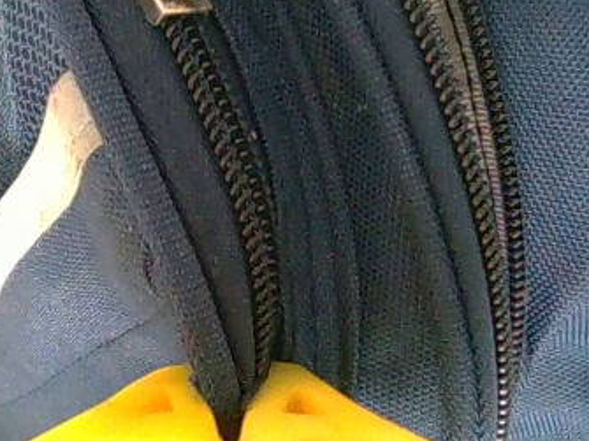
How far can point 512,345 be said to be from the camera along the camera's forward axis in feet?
0.35

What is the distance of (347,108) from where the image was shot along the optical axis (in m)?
0.09

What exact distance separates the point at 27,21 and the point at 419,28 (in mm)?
49

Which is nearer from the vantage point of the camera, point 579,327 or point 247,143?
point 247,143

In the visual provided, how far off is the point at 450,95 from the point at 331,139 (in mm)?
17

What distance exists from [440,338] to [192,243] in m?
0.04

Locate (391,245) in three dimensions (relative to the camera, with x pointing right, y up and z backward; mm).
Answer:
(13, -3, -98)

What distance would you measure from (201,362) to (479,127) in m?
0.05

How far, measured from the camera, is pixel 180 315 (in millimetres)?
80

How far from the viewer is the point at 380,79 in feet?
0.29

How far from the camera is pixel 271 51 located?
8.5cm

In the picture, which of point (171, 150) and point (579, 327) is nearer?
point (171, 150)

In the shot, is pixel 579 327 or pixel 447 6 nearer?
pixel 447 6

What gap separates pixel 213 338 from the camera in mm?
82

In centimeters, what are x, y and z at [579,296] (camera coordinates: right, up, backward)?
(4.6, -1.2, -11.7)

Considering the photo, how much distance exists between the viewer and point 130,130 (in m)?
0.07

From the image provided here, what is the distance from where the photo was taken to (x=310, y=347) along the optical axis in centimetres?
9.8

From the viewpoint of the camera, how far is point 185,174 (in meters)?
0.08

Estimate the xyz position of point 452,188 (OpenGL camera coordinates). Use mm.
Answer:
(21, 4, -96)

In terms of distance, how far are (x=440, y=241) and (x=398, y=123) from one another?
0.02 metres
